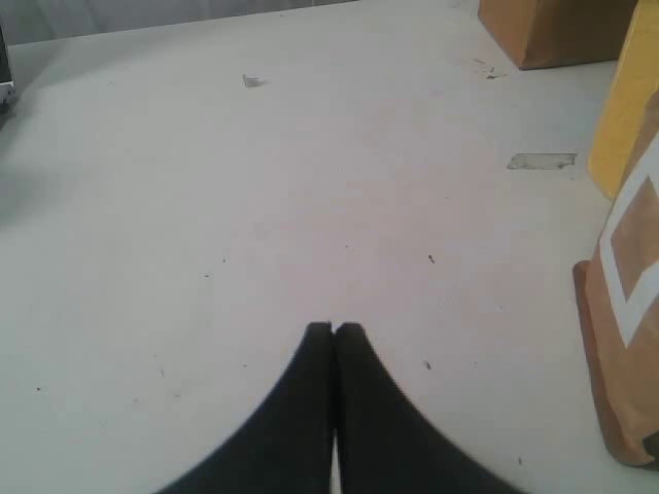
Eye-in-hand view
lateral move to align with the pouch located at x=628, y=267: Right: 13.4 centimeters
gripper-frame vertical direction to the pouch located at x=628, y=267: Down
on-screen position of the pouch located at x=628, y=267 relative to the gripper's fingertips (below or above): Above
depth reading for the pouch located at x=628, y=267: 23.1 centimeters
